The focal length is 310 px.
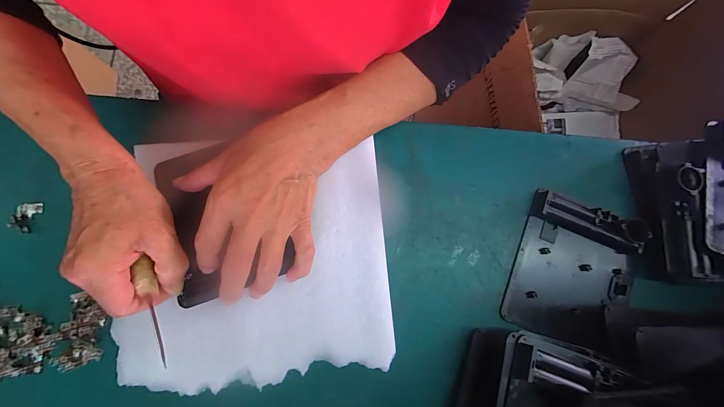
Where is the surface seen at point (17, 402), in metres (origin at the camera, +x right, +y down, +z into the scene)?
(-0.289, 0.167, 0.258)

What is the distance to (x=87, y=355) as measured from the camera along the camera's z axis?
26.2 centimetres

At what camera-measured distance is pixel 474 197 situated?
0.30 meters

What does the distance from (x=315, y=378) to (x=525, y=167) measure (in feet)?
0.92

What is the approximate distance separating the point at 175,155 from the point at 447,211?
0.26 metres

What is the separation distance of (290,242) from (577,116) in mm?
996

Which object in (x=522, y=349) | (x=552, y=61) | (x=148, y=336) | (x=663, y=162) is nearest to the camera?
(x=522, y=349)

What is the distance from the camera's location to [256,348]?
0.26 m

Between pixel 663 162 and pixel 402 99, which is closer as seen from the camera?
pixel 402 99

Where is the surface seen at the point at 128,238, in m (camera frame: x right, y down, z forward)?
(-0.161, 0.024, 0.213)

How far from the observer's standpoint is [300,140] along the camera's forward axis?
24.1 centimetres

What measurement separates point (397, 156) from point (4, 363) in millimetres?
385

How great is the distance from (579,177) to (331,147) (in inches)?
9.79

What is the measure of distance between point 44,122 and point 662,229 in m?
0.50

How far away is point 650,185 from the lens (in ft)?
0.97

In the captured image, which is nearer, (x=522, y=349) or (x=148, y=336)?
(x=522, y=349)

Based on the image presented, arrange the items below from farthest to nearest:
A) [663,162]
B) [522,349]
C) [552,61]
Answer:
[552,61] > [663,162] > [522,349]

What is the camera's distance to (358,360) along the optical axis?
0.27 m

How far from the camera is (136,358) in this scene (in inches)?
10.12

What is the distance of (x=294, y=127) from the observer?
23.9 centimetres

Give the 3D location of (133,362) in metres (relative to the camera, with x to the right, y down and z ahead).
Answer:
(-0.192, 0.133, 0.257)

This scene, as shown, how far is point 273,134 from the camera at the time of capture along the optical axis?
0.24 metres

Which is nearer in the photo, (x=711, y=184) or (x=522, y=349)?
(x=522, y=349)
